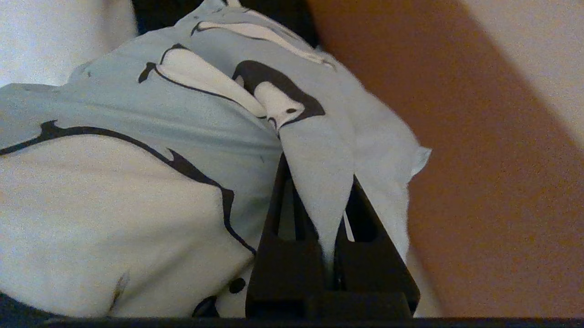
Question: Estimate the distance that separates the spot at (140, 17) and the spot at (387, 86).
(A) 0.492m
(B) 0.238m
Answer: (A) 0.492m

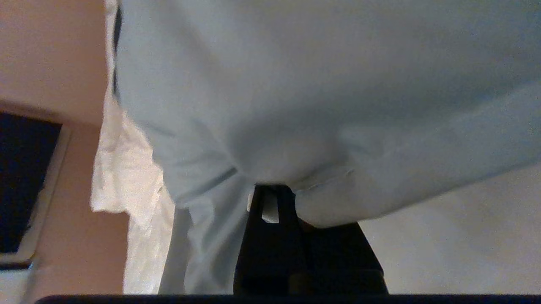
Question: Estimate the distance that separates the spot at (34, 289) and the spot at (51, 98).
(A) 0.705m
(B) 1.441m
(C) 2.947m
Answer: (B) 1.441m

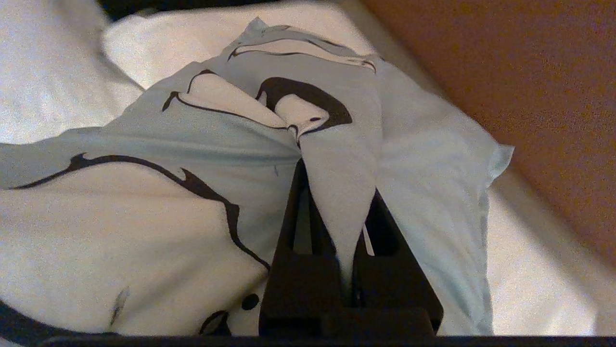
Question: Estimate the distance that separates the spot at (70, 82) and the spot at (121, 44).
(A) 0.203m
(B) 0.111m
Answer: (B) 0.111m

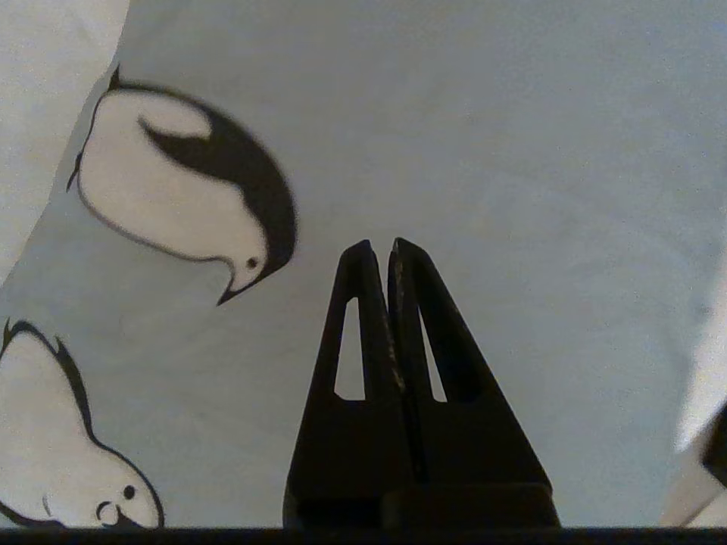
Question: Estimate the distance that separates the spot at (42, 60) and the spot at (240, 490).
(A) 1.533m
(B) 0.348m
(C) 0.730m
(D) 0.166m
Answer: (B) 0.348m

